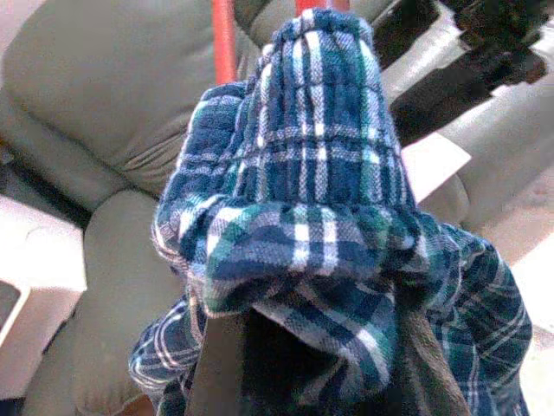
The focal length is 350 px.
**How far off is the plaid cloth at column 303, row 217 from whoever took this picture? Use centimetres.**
Roughly 5.8 centimetres

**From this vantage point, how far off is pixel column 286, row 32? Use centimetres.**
Roughly 6.7 centimetres

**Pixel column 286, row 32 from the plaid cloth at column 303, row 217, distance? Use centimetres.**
Roughly 3.6 centimetres

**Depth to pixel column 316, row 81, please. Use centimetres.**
Roughly 6.2 centimetres

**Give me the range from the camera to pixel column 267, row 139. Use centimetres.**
Roughly 6.4 centimetres

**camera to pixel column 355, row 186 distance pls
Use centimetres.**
Roughly 6.0 centimetres

